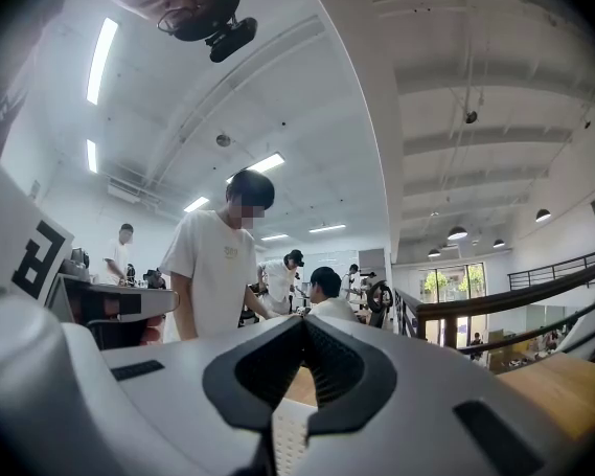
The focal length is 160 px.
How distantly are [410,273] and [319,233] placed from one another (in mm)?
3819

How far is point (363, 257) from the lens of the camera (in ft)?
16.084

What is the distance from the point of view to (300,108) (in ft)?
6.781

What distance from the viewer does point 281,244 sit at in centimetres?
647.2

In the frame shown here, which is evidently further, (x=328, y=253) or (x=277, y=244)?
(x=277, y=244)

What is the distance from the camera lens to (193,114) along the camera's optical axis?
178.5 centimetres

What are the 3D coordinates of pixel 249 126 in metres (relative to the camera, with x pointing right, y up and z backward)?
(-0.845, 1.939, -2.371)

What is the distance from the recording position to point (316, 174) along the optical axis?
3.588 metres

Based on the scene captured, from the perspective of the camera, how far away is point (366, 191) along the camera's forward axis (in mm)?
4080

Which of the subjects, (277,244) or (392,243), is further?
(277,244)

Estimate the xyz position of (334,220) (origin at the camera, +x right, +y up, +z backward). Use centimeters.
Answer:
(139.2, 68.1, -590.6)

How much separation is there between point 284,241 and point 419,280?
5.494 meters

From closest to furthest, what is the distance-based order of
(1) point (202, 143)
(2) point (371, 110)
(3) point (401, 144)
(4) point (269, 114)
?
(2) point (371, 110), (3) point (401, 144), (4) point (269, 114), (1) point (202, 143)

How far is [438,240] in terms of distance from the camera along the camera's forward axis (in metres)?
4.948

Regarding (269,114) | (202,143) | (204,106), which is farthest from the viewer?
(202,143)

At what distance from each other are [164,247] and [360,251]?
20.598ft

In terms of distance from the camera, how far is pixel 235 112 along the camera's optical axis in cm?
209.3

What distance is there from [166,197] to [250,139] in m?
3.458

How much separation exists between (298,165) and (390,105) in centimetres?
278.2

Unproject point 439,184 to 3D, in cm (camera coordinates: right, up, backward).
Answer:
(386.3, 147.7, -330.2)

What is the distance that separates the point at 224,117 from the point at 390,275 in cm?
566.0

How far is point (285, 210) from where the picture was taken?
17.800 ft

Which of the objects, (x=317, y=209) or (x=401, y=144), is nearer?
(x=401, y=144)
